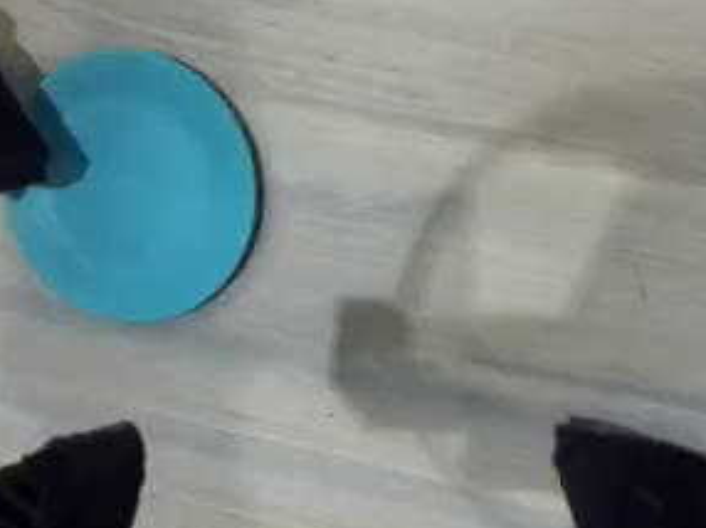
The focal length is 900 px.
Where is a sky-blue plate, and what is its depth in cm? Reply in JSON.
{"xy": [132, 238], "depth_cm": 39.6}
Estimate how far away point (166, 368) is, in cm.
41.2
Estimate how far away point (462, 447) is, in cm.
39.5
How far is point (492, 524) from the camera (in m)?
0.40
